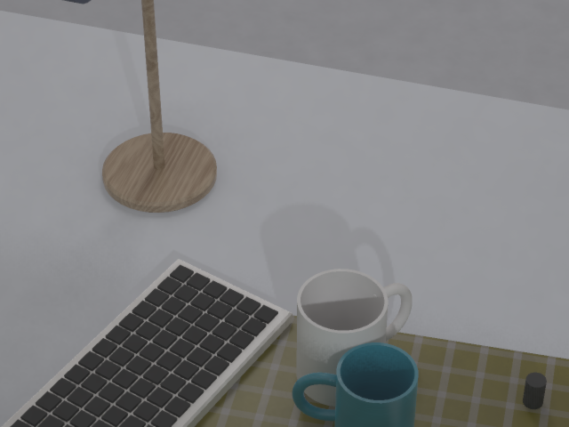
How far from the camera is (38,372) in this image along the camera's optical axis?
1.365m

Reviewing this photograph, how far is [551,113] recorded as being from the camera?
5.386 ft

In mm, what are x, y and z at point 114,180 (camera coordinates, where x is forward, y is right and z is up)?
(1539, -170, 33)

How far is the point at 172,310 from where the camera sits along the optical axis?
1.397 metres

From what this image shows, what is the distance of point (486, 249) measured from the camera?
148.3 centimetres

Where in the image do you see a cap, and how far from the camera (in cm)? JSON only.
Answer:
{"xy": [534, 390], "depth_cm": 131.6}

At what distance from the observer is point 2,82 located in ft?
5.524

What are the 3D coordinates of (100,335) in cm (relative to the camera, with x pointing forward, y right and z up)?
(137.8, -16.4, -10.9)

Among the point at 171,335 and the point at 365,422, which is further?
the point at 171,335

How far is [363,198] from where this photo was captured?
153.9 centimetres

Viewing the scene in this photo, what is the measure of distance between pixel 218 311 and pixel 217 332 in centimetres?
2.6

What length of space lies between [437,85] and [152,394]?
1.983 meters

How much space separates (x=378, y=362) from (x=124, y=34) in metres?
0.618

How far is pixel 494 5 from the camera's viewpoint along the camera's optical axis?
11.256ft

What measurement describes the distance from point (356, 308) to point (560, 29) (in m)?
2.134

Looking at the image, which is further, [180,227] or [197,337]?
[180,227]

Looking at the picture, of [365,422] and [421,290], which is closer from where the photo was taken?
[365,422]

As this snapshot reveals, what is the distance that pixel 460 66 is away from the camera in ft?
10.701
